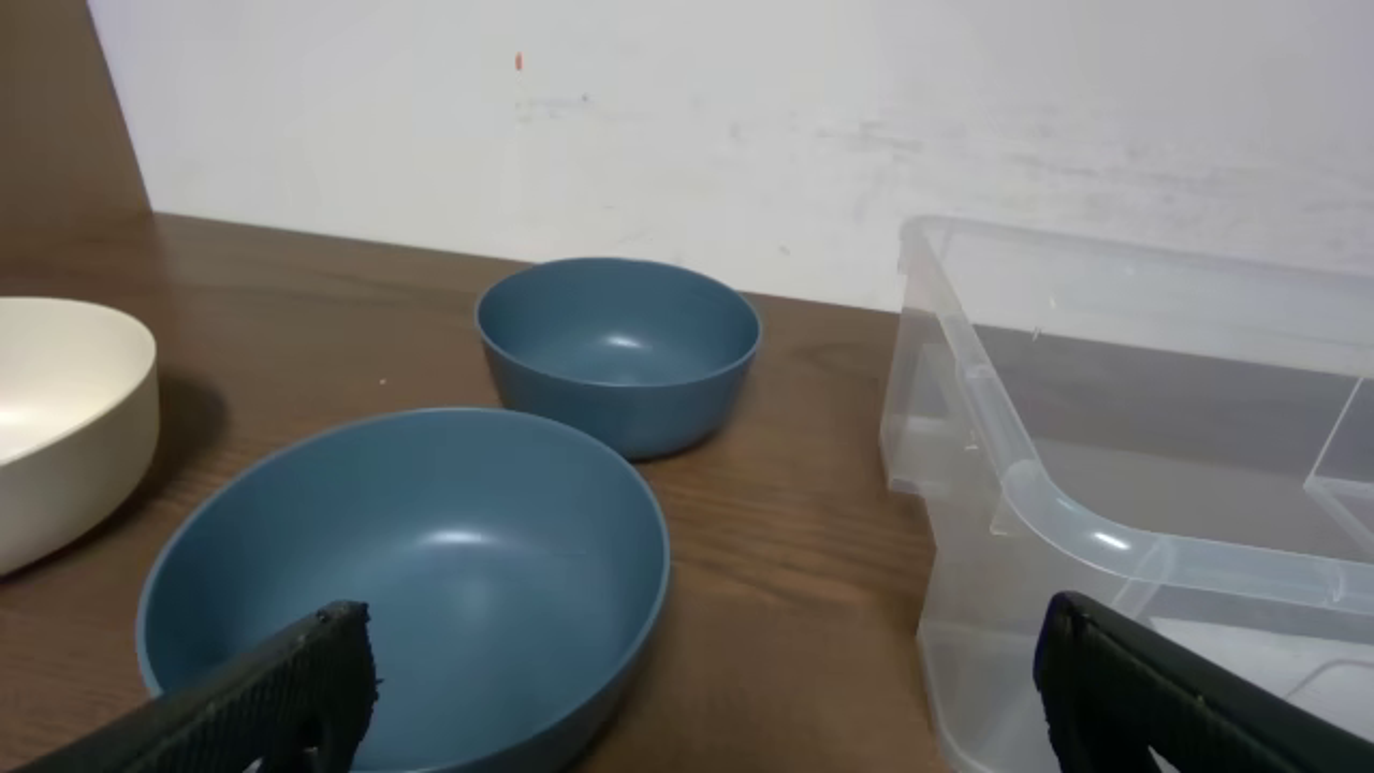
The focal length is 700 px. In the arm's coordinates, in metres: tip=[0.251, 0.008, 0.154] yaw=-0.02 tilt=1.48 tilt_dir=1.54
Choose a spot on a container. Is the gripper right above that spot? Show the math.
Container: pixel (1128, 415)
Going straight down, the gripper lands: below the picture
Error right in the picture ≈ 0.294 m
Error up in the picture ≈ 0.302 m
Picture right, in the arm's axes = (cos(yaw), sin(yaw)) = (cos(-0.02), sin(-0.02)) = (1.000, -0.020)
Picture up, in the arm's axes = (-sin(yaw), cos(yaw)) = (0.020, 1.000)
Move = error right × picture right + error up × picture up = 0.294 × (1.000, -0.020) + 0.302 × (0.020, 1.000) = (0.300, 0.296) m
Goal = tip + move = (0.251, 0.008) + (0.300, 0.296) = (0.551, 0.304) m
Distance to move = √(0.300² + 0.296²) = 0.421 m
Lined up (within 0.02 m)? 0.421 ≥ 0.02, so no
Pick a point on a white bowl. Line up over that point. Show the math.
White bowl: pixel (78, 351)
Going straight down, the gripper lands: below the picture
Error right in the picture ≈ -0.297 m
Error up in the picture ≈ 0.244 m
Picture right, in the arm's axes = (cos(yaw), sin(yaw)) = (cos(-0.02), sin(-0.02)) = (1.000, -0.020)
Picture up, in the arm's axes = (-sin(yaw), cos(yaw)) = (0.020, 1.000)
Move = error right × picture right + error up × picture up = -0.297 × (1.000, -0.020) + 0.244 × (0.020, 1.000) = (-0.292, 0.250) m
Goal = tip + move = (0.251, 0.008) + (-0.292, 0.250) = (-0.041, 0.258) m
Distance to move = √((-0.292)² + 0.250²) = 0.384 m
Lined up already (within 0.02 m)? 0.384 ≥ 0.02, so no
